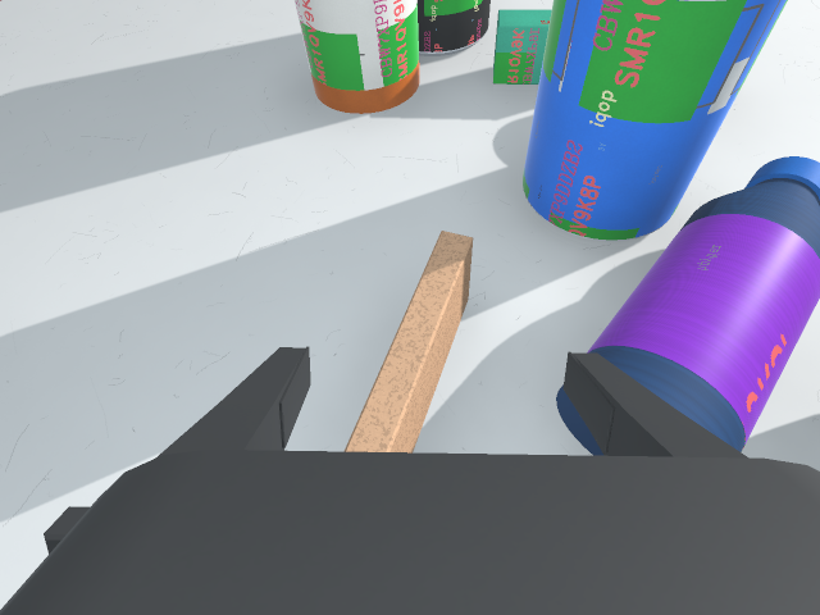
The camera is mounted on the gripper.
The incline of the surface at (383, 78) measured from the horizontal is 90 degrees.
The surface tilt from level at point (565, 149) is 90 degrees.
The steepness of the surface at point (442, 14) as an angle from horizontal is 90 degrees.
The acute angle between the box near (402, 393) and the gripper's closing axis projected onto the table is 70 degrees.
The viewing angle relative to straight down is 35 degrees.
